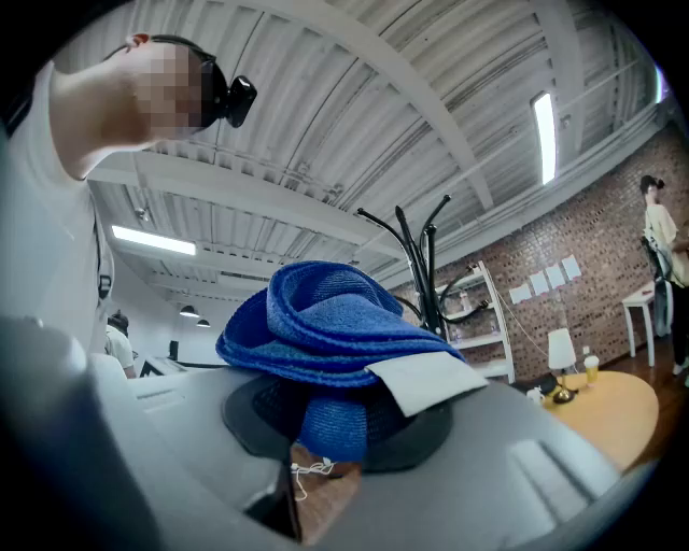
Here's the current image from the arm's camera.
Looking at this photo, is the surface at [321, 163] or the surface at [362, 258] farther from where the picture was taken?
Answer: surface at [362, 258]
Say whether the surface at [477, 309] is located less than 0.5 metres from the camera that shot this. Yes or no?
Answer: Yes.
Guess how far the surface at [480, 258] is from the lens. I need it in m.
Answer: 2.10
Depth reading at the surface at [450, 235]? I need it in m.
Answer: 2.13
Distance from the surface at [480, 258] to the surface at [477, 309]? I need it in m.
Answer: 2.61
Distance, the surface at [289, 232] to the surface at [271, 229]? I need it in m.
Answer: 0.26
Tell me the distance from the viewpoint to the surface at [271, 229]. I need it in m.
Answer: 2.24
